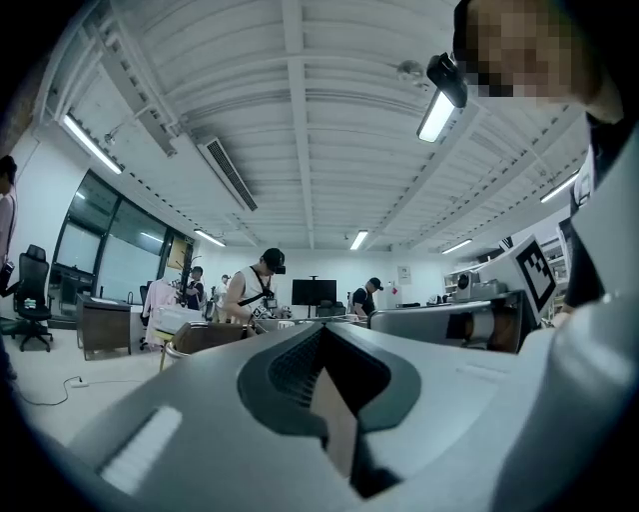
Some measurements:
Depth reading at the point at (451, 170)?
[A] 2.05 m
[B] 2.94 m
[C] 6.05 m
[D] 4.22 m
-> A
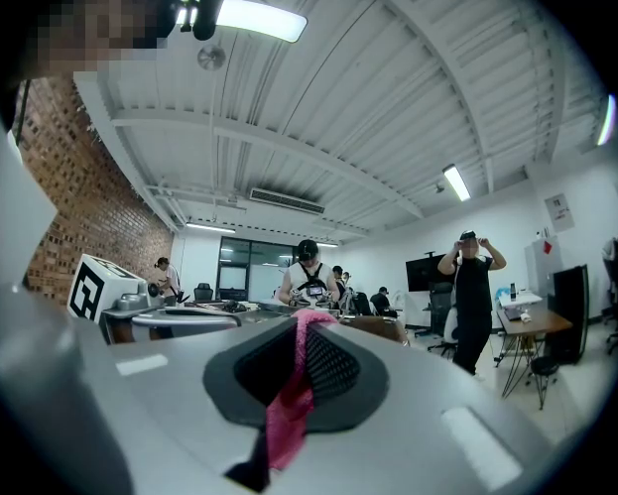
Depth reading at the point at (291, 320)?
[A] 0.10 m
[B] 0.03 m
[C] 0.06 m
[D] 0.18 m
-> A
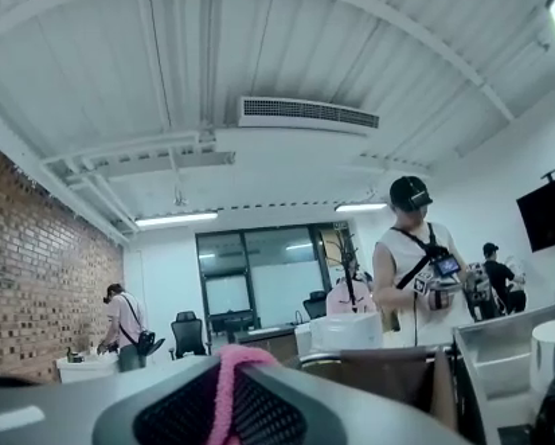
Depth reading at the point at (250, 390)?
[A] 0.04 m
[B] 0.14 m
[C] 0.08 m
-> C
